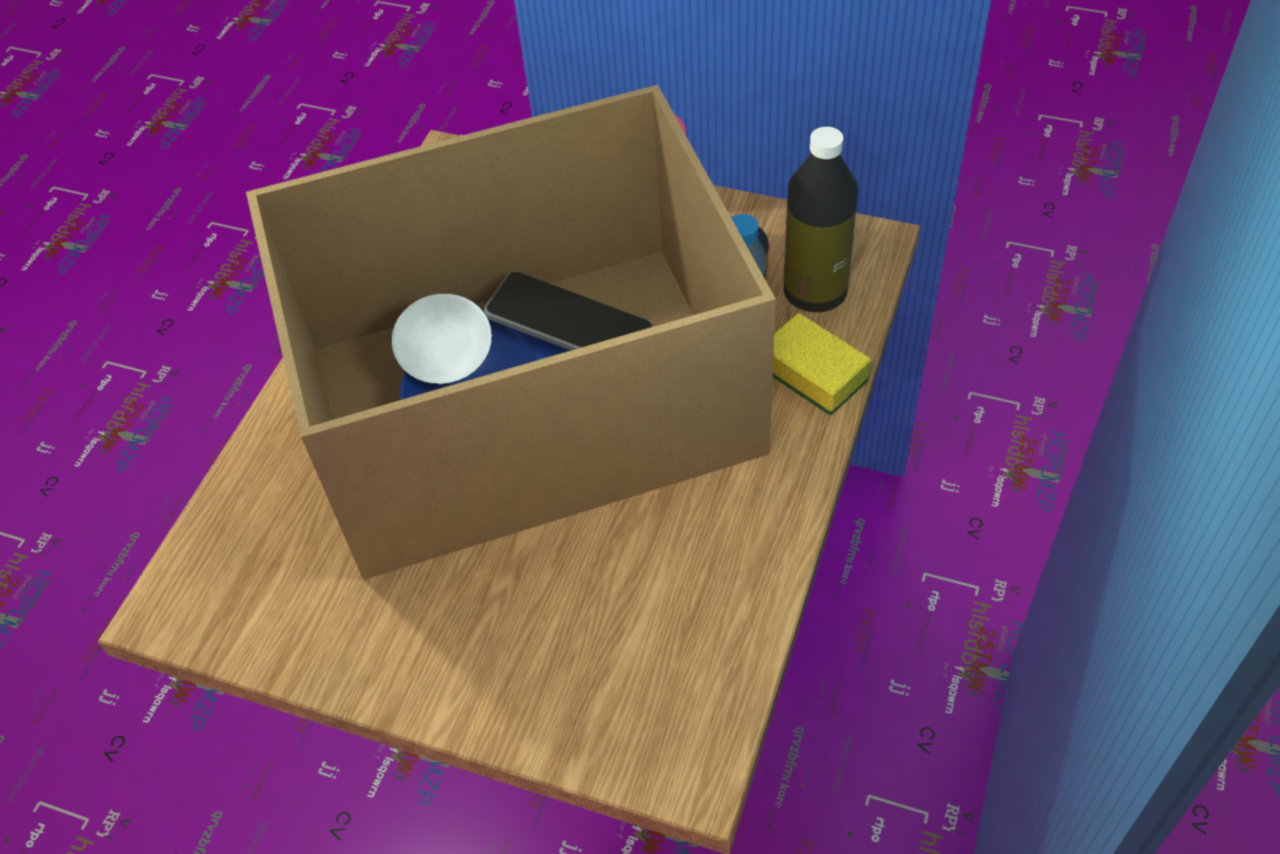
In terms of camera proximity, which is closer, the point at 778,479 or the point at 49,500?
the point at 778,479

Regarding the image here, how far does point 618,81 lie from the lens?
1.81m

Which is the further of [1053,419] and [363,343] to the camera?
[1053,419]

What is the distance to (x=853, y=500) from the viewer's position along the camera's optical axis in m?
2.27

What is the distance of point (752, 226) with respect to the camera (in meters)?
1.25

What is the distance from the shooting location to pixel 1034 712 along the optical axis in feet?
4.94

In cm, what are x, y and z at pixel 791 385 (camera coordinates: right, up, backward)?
(15.1, 4.1, -131.2)

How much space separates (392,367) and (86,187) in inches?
72.42

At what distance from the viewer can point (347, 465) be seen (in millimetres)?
1079

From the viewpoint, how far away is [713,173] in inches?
74.16

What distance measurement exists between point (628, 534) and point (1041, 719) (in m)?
0.52

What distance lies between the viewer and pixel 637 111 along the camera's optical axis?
1.28 meters

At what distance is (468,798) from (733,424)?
3.328 ft

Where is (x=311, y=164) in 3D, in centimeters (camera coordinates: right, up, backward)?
(-71.5, 57.2, -287.2)

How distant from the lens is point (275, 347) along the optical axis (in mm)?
2555

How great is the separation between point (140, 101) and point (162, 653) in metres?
2.21

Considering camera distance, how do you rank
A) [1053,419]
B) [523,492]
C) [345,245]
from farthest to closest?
[1053,419] > [345,245] > [523,492]

